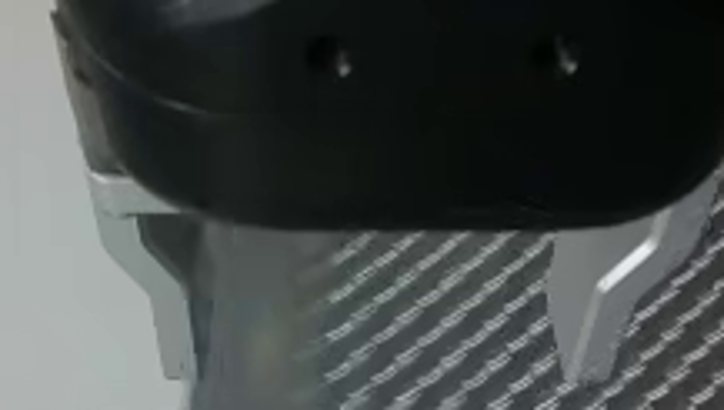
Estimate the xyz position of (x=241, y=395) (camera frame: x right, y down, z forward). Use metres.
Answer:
(-0.050, 0.080, 0.419)

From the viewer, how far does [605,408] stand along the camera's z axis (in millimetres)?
437

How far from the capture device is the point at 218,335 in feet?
1.43

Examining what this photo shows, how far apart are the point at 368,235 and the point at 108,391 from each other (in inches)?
5.49

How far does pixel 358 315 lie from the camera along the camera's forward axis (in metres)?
0.45

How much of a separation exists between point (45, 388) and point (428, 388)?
164 millimetres

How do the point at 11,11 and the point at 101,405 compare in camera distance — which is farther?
the point at 11,11

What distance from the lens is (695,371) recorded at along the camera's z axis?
17.87 inches

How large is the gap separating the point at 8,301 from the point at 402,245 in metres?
0.18

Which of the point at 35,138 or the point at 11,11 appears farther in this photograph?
the point at 11,11

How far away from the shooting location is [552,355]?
0.45 metres

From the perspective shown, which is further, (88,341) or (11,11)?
(11,11)

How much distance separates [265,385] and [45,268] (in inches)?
4.82

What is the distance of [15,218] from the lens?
484mm

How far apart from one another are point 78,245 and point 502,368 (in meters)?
0.20

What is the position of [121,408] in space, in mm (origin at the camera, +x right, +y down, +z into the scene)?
(-101, 85, 415)

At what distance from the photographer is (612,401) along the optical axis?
440mm

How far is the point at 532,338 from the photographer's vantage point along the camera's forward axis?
1.488 ft

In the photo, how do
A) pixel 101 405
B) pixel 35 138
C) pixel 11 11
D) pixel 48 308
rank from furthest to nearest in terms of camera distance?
pixel 11 11 → pixel 35 138 → pixel 48 308 → pixel 101 405

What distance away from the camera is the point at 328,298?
452mm

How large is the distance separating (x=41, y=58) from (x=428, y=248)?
0.782 ft

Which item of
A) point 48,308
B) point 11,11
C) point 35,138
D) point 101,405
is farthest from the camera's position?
point 11,11

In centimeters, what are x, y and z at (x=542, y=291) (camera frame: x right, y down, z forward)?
(8.3, 4.0, 46.8)
